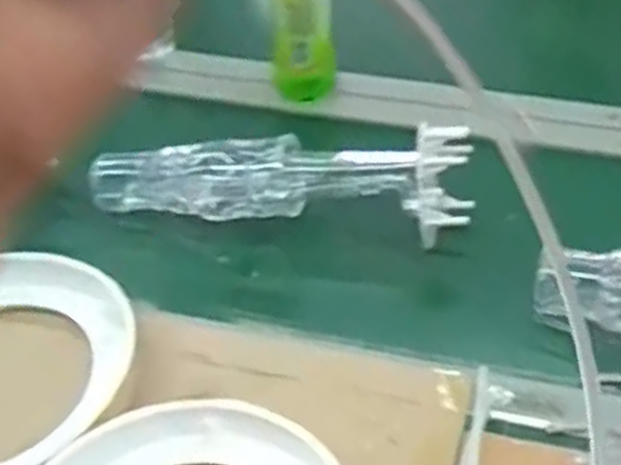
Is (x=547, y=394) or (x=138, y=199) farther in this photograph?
(x=138, y=199)

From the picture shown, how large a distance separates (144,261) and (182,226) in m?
0.049

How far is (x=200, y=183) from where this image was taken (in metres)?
0.718

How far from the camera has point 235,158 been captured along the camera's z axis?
2.412 feet

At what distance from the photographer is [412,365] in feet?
1.976

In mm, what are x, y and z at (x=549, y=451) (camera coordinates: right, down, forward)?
(162, 149, 540)

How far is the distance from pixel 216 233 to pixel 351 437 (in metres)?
0.260

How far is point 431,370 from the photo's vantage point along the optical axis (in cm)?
59.9

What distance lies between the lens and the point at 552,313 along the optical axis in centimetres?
63.3

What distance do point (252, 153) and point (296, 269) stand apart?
0.112 metres

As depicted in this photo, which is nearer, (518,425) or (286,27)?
(518,425)

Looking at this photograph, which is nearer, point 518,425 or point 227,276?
point 518,425

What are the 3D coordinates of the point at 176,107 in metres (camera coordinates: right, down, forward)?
(-0.152, -0.142, 0.976)

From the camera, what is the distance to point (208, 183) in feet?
2.366

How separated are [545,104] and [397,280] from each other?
264mm

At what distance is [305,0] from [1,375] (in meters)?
0.437

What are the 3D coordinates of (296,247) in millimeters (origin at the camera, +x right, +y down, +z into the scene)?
(-12, 14, 744)

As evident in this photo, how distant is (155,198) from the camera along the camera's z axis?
0.763 m

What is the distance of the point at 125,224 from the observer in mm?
793

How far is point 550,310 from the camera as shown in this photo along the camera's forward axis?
2.081 feet

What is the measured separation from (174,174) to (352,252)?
173 mm
